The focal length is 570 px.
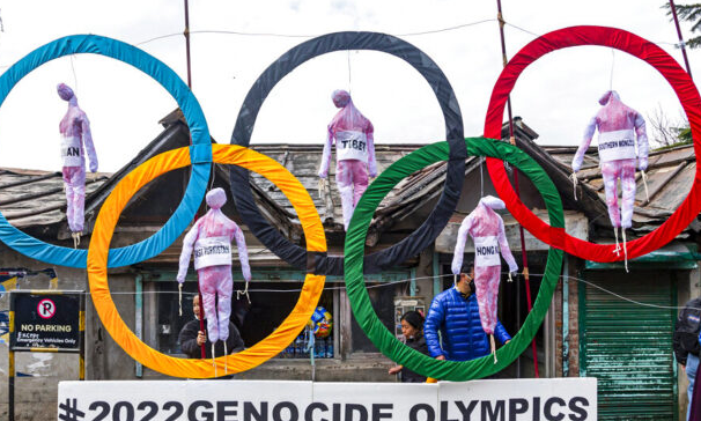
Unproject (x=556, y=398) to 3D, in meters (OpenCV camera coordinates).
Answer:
(1.83, 1.67, 5.04)

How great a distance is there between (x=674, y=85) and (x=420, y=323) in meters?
3.29

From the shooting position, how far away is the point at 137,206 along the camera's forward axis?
23.1ft

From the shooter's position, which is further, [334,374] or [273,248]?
[334,374]

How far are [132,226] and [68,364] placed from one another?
1.91 m

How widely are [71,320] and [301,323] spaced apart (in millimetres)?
2855

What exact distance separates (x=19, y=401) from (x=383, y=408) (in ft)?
16.0

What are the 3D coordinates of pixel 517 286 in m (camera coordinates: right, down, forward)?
(2.62, 1.19, 8.92)

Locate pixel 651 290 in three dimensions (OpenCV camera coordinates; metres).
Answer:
(4.12, 1.10, 7.80)

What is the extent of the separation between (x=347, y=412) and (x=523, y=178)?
4137 mm

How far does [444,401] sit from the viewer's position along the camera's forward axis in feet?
16.3

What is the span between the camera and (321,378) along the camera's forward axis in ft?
23.7

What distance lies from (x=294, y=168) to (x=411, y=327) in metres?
3.88

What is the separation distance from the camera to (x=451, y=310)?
5615 millimetres

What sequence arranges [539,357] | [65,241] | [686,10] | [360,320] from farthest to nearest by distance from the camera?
[686,10] > [539,357] > [65,241] > [360,320]

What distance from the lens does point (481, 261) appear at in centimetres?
488

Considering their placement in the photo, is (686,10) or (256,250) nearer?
(256,250)

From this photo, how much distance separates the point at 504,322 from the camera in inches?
380

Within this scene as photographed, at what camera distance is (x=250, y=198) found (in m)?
4.93

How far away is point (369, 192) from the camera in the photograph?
4.81m

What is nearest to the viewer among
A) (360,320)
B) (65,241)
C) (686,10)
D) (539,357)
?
(360,320)

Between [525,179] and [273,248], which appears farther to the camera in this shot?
[525,179]

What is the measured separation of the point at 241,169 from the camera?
4943mm
